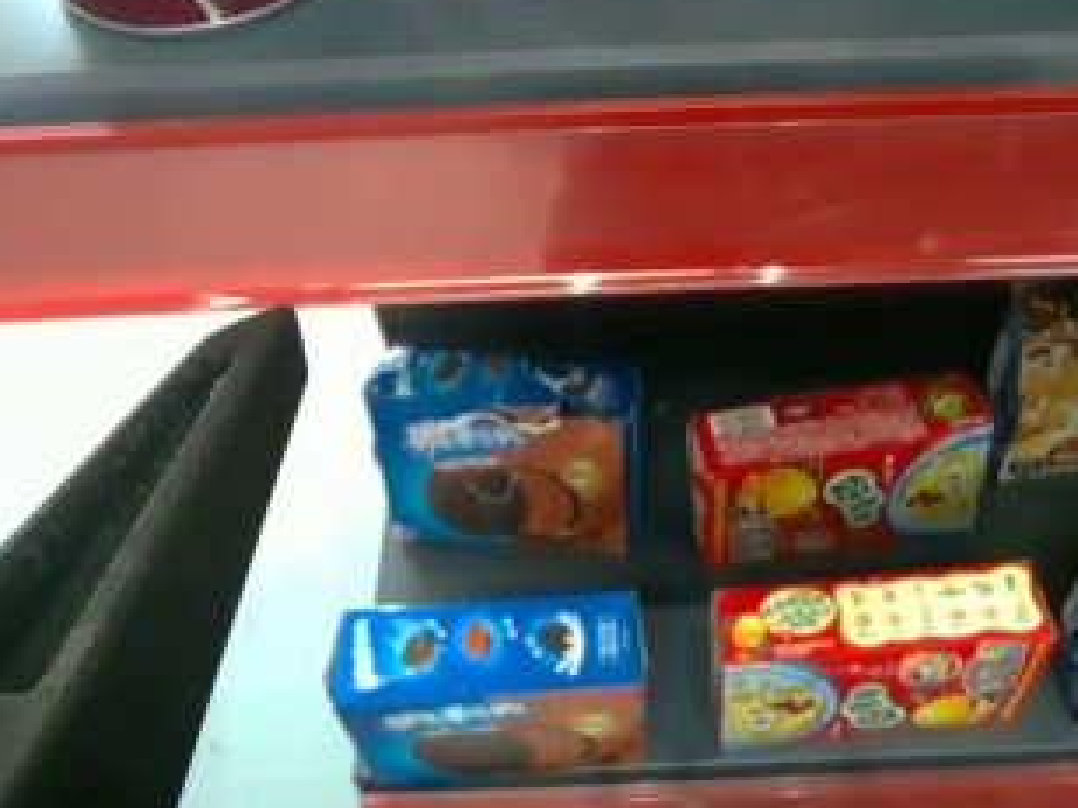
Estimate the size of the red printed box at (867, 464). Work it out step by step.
Physical size ≈ 15.2 cm
Edges: (694, 490), (988, 447)
Apparent size = √((988 - 694)² + (490 - 447)²) = 297 px
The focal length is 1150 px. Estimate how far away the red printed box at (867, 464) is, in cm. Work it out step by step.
Depth = focal length × physical size / apparent size = 1150 × 15.2 / 297 = 58.9 cm
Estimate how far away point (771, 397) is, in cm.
63.6
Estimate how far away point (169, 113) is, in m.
0.244
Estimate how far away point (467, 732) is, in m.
0.524
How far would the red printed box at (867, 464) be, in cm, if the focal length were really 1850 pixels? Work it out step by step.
Depth = focal length × physical size / apparent size = 1850 × 15.2 / 297 = 94.7 cm
